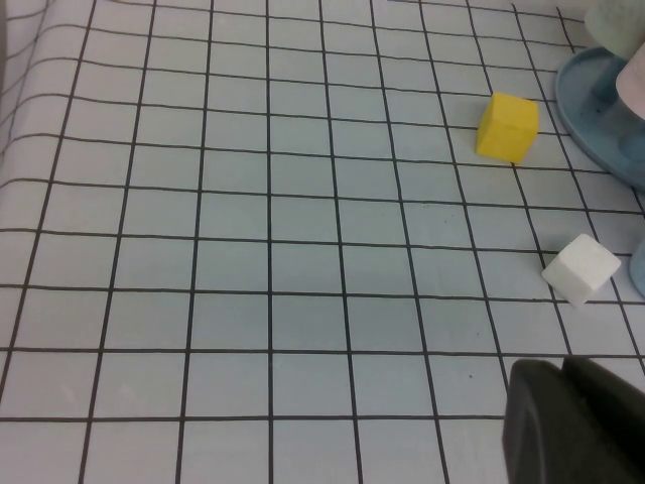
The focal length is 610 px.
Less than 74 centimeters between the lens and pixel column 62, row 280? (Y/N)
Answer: Y
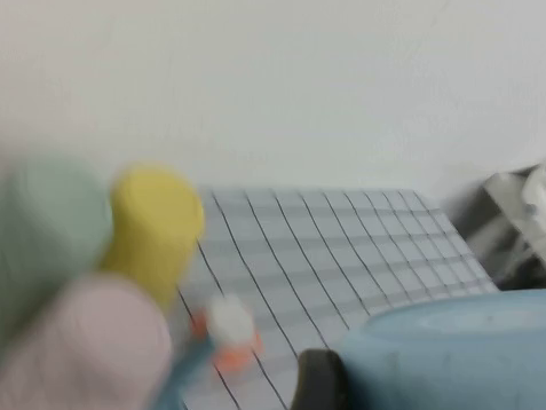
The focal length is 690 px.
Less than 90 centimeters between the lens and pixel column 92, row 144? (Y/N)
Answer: Y
